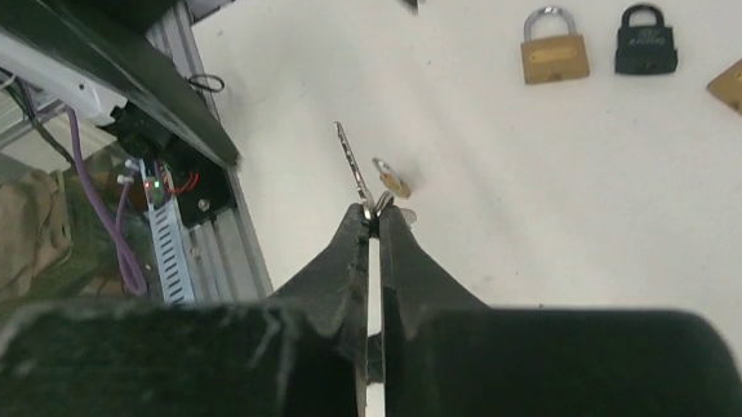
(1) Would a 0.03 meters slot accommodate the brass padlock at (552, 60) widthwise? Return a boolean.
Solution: False
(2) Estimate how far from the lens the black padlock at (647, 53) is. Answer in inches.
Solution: Roughly 19.8 inches.
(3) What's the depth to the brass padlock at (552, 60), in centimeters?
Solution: Roughly 54.0 centimeters.
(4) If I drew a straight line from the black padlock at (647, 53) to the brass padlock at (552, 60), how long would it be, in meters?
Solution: Roughly 0.091 meters.
